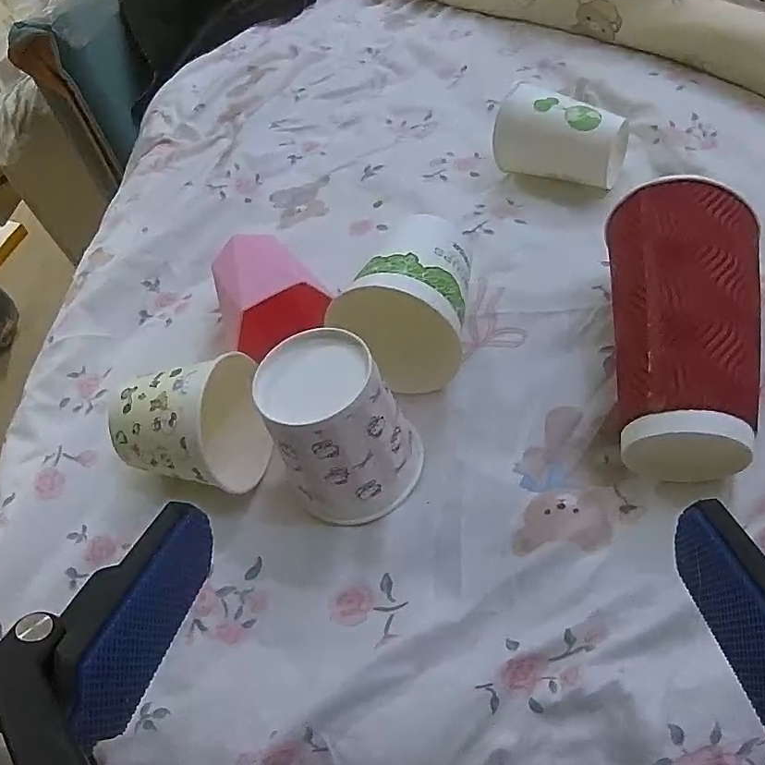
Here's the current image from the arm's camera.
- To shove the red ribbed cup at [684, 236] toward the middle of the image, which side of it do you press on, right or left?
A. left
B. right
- B
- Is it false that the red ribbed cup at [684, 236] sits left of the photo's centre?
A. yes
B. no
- A
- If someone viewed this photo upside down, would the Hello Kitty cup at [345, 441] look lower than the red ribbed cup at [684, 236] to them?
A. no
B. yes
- A
